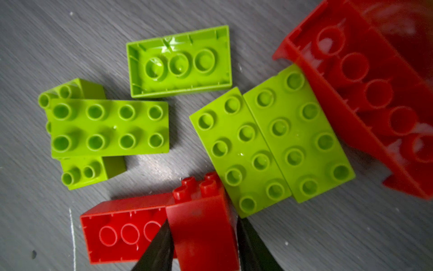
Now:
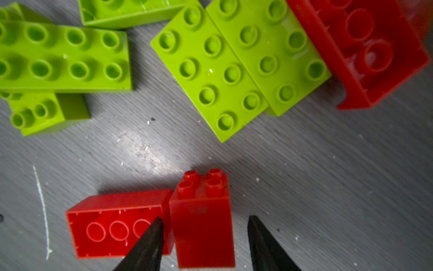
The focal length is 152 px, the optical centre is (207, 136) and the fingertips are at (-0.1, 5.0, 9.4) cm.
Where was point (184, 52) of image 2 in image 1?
[219, 132]
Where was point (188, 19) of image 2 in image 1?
[228, 108]
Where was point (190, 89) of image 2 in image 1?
[219, 166]
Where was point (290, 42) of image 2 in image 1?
[319, 143]
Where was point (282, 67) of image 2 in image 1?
[309, 161]
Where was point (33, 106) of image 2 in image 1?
[82, 167]
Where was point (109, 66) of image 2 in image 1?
[153, 136]
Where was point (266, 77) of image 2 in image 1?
[292, 168]
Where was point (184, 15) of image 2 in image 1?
[225, 104]
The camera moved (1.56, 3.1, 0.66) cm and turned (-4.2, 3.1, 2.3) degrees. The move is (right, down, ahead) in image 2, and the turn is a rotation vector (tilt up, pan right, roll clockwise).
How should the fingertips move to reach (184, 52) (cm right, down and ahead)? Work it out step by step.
Same point in image 1: (219, 132)
Lens distortion: small
With the camera's turn undone = (219, 132) rotated by (4.2, -3.1, -2.3) degrees = (210, 121)
Disparity in y = 121 - 52 = 69 px
Pixels from centre = 121 - 136 = -15 px
Depth = (focal length · move down - pixels from centre · move ahead) / disparity = (152 · 3.1 - (-15) · 0.66) / 69 = (471.2 - (-9.9)) / 69 = 481.1 / 69 = 7.0 cm
Right of the camera ≈ -1.1 cm
Down from the camera ≈ -3.6 cm
Offset = (right, down, depth) - fingertips = (-1.1, -3.6, 7.0) - (-0.1, 5.0, 9.4) = (-1.0, -8.6, -2.4) cm
Between the fingers? no
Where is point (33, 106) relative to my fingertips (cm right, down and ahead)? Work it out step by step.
Same point in image 1: (82, 167)
Lens distortion: small
With the camera's turn undone = (82, 167) rotated by (4.2, -3.1, -2.3) degrees = (71, 162)
Disparity in y = 162 - 106 = 56 px
Pixels from centre = 162 - 136 = 26 px
Depth = (focal length · move down - pixels from centre · move ahead) / disparity = (152 · 3.1 - 26 · 0.66) / 56 = (471.2 - 17.16) / 56 = 454.04 / 56 = 8.1 cm
Right of the camera = (x - centre x) · depth / focal length = (33 - 207) · 8.1 / 152 = -9.3 cm
Down from the camera = (y - centre y) · depth / focal length = (106 - 136) · 8.1 / 152 = -1.6 cm
Offset = (right, down, depth) - fingertips = (-9.3, -1.6, 8.1) - (-0.1, 5.0, 9.4) = (-9.2, -6.6, -1.3) cm
Between the fingers? no
